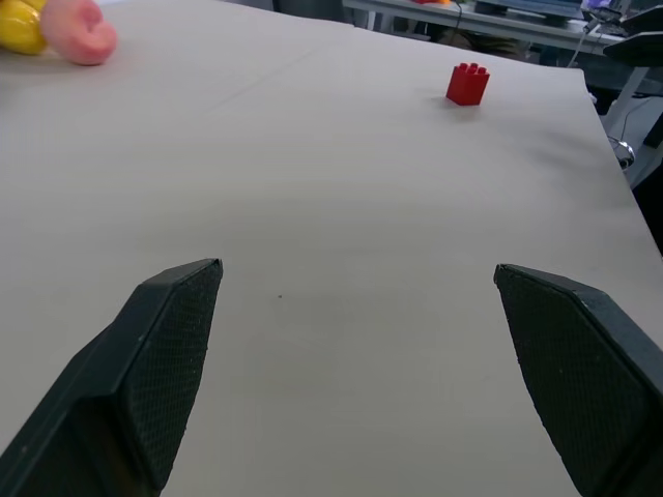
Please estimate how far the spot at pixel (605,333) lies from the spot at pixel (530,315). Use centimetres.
Approximately 2.1 cm.
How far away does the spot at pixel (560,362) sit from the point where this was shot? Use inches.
Approximately 3.0 in.
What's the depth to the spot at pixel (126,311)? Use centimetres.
Approximately 6.9 cm.
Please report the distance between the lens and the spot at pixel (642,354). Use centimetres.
Approximately 6.2 cm.
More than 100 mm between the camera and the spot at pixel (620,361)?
No.
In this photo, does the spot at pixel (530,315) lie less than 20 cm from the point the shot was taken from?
Yes.
